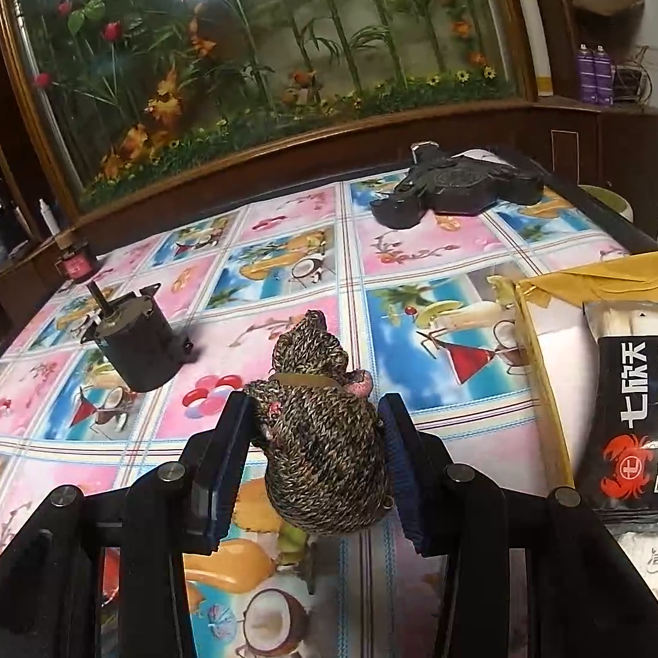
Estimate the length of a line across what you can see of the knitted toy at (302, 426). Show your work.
Actual size: about 3.6 cm
Opposite edges: (257, 435), (376, 412)
Size in pixels = sqrt((376 - 257)^2 + (435 - 412)^2) = 121 px
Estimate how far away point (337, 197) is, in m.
0.483
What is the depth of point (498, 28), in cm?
86.3
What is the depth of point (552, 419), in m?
0.120
